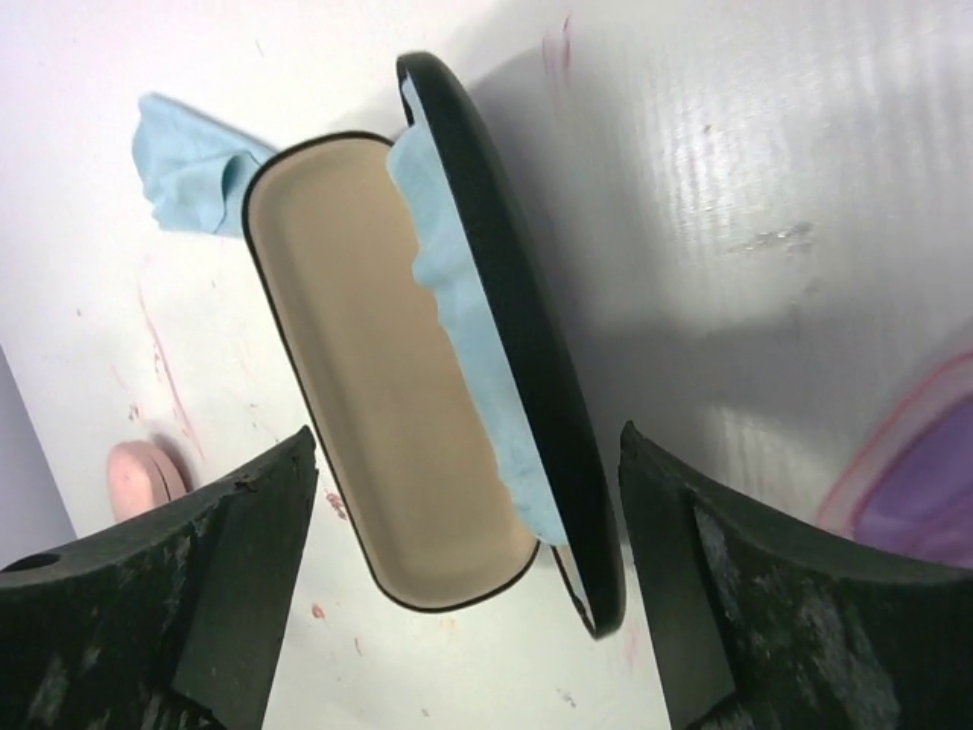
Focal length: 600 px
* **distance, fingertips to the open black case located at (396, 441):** 5.8 centimeters
